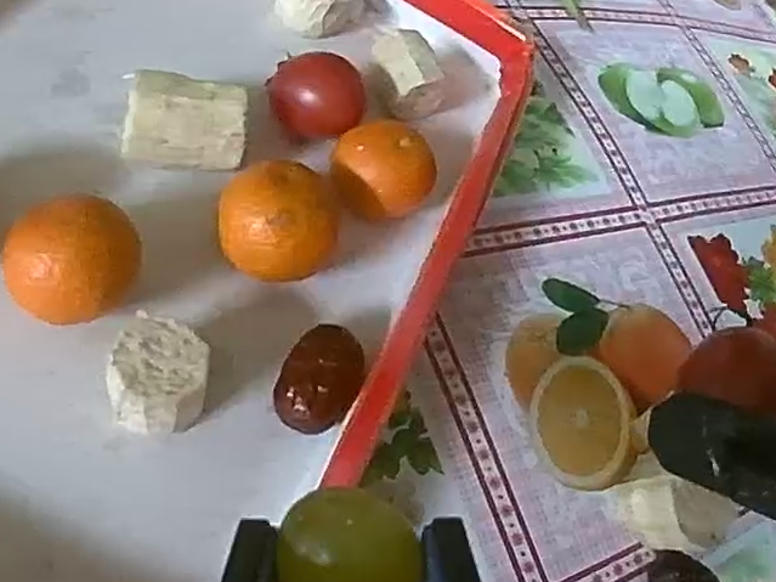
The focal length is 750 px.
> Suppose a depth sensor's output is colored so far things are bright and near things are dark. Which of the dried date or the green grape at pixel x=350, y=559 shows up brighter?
the dried date
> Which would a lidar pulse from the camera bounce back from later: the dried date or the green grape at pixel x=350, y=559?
the dried date
